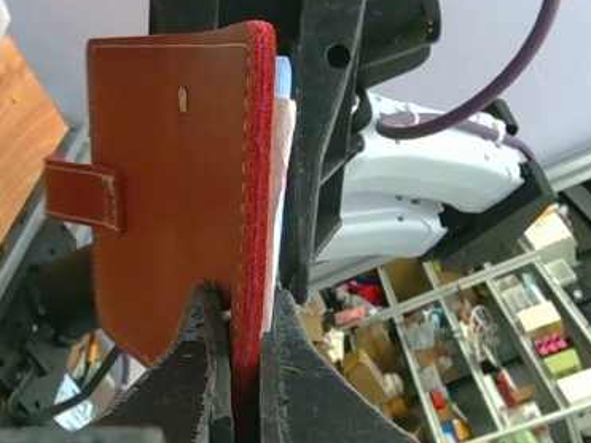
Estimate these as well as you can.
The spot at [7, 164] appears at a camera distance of 0.562 meters.
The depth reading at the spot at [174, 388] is 0.089 meters.
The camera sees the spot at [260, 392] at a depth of 0.090 meters.
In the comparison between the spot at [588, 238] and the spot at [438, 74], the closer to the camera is the spot at [438, 74].
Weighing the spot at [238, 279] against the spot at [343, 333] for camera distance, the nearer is the spot at [238, 279].
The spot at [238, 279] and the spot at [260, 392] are 0.023 meters apart.
